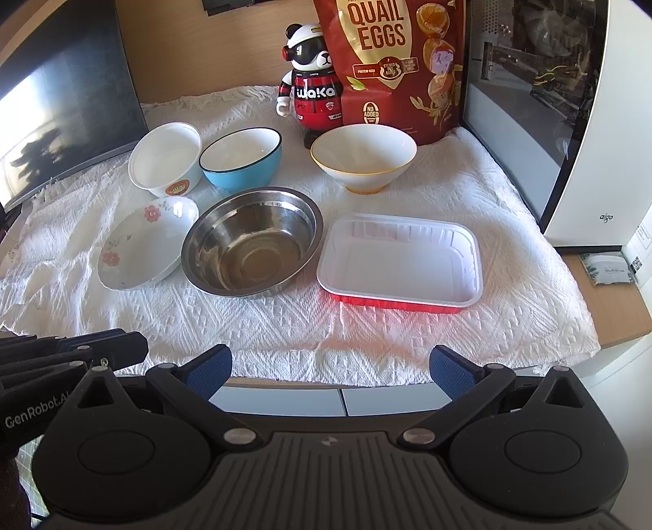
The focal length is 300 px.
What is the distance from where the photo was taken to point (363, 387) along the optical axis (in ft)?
0.895

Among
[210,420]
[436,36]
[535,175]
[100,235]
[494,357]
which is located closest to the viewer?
[210,420]

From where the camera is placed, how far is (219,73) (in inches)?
20.31

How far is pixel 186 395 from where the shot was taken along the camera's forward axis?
70mm

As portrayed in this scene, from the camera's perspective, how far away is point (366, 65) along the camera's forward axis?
0.378m

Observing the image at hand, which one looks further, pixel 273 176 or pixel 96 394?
pixel 273 176

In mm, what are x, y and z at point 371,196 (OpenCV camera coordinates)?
(65, -119, 442)

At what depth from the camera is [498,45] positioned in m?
0.333

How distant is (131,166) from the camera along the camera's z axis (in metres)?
0.436

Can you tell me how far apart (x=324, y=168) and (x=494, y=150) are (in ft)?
0.953

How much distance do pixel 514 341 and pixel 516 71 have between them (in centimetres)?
38.5

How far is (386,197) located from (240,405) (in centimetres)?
34.1

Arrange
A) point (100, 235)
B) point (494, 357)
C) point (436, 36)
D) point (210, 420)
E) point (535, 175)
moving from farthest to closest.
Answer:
point (100, 235) > point (436, 36) > point (535, 175) > point (494, 357) > point (210, 420)

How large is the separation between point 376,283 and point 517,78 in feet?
1.228

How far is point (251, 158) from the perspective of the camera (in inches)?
19.63

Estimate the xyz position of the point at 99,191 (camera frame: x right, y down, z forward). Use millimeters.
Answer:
(-463, -170, 470)

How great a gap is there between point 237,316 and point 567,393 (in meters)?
0.315

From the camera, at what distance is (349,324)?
0.312m

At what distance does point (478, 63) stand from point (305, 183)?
40.5 centimetres

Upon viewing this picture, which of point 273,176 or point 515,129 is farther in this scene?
point 273,176

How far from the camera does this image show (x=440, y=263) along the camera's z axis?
13.69 inches

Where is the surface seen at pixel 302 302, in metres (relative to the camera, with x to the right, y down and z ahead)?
(-0.029, 0.029, 0.333)

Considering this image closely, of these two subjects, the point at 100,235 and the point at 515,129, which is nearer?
the point at 515,129
